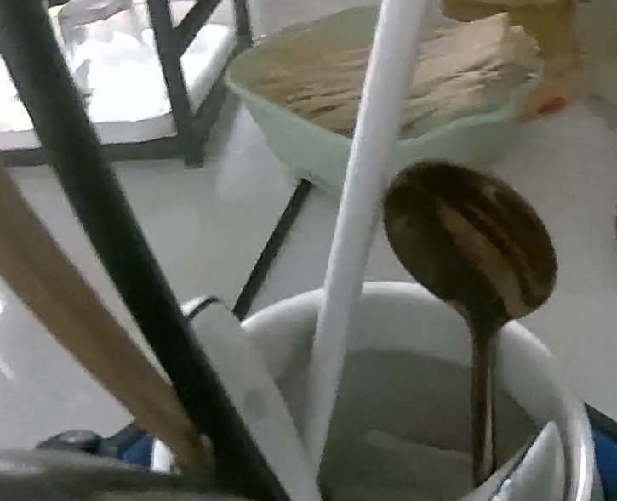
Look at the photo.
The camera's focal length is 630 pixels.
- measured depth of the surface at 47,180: 38.3cm
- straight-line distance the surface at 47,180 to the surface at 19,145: 3.8cm
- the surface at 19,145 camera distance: 39.1cm
